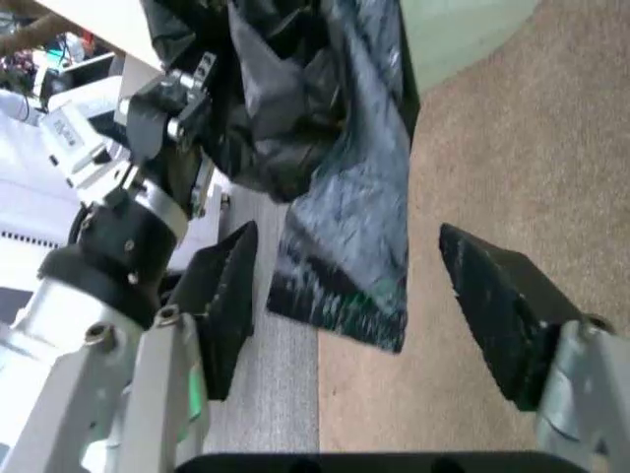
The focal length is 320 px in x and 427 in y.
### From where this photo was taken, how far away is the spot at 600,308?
It's about 13.8 in away.

